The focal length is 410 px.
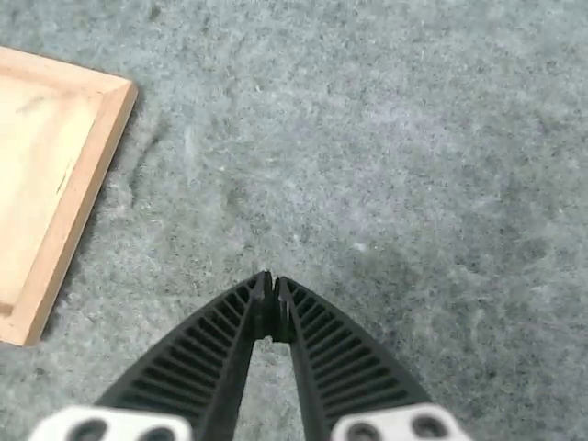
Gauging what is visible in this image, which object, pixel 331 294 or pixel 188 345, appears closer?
pixel 188 345

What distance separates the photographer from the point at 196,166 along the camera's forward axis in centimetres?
19.4

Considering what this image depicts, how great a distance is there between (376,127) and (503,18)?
3.74 inches

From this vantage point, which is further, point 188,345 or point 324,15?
point 324,15

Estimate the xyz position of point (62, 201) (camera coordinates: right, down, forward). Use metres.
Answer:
(-0.103, -0.008, 0.178)

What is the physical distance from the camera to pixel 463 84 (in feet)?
0.684

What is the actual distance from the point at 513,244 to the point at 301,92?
122 mm

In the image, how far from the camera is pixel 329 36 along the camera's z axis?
0.702 feet

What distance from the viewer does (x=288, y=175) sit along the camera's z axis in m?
0.194

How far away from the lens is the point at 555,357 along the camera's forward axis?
0.176 m

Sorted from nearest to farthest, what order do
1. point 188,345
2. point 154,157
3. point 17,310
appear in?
point 188,345, point 17,310, point 154,157

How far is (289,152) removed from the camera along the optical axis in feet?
0.644

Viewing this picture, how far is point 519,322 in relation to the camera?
17.9cm

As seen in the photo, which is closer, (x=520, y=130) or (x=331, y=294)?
(x=331, y=294)

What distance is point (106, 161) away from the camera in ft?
0.613

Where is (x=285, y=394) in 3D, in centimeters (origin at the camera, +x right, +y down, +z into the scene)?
(-0.7, 7.1, 17.0)

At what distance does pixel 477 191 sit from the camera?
194 millimetres

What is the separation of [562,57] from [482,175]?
82mm

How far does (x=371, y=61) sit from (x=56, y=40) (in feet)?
0.525

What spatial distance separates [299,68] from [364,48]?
0.116 feet

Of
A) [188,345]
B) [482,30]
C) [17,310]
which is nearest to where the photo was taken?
[188,345]

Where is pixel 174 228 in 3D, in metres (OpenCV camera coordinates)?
(-0.058, 0.003, 0.186)

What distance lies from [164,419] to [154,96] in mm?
169
